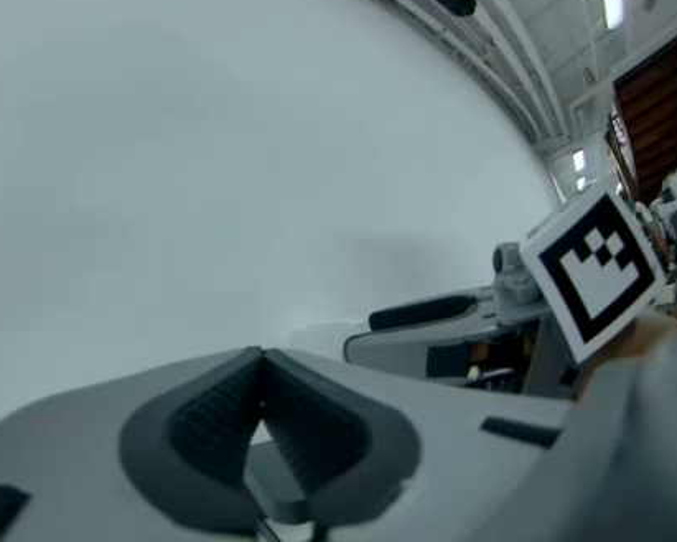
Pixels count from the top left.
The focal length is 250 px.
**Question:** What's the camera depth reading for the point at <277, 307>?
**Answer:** ~23.2 cm

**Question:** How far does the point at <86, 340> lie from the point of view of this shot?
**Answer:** ~12.4 cm

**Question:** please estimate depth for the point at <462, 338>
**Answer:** ~13.8 cm

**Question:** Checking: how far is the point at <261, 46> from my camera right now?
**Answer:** ~28.4 cm

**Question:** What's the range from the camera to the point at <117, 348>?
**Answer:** ~13.9 cm

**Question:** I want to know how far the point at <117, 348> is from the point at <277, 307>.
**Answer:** ~14.2 cm

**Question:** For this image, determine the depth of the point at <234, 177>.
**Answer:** ~22.3 cm

